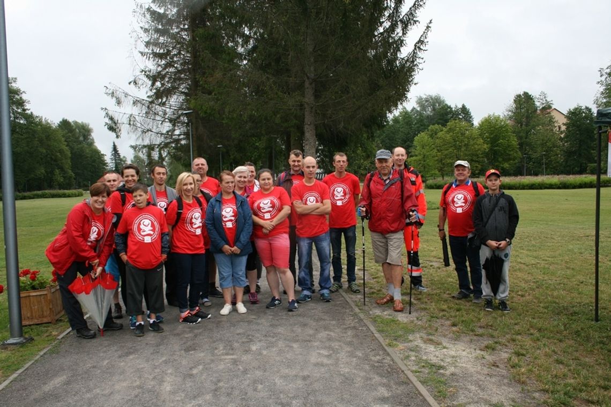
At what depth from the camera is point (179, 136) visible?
23203 millimetres

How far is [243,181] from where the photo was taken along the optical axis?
19.6ft

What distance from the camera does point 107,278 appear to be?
5.18 meters

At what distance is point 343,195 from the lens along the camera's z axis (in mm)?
6719

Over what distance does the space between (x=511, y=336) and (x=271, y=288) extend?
3.14m

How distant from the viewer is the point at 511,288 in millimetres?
6957

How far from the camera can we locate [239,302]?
5922 mm

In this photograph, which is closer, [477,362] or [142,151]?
[477,362]

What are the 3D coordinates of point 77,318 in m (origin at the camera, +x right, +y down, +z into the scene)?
(-2.70, 1.37, 5.05)

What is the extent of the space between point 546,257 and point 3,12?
1074 cm

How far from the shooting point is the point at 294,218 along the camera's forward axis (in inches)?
262

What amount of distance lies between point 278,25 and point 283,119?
300 cm

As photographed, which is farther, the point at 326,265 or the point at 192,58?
the point at 192,58

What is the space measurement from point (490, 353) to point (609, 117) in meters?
3.09

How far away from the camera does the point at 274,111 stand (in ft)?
46.7

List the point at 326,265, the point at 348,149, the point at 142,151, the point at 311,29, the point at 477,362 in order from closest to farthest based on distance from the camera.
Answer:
1. the point at 477,362
2. the point at 326,265
3. the point at 311,29
4. the point at 348,149
5. the point at 142,151

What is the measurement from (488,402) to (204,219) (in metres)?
3.98

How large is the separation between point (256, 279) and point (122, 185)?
7.77 feet

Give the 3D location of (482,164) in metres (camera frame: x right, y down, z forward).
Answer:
(31.47, -7.00, 75.50)

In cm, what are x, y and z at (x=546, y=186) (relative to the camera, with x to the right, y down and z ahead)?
(2588, -187, 4566)

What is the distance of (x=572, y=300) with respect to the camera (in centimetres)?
622

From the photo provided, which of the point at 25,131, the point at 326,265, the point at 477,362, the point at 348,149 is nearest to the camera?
the point at 477,362

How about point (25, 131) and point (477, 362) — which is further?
point (25, 131)
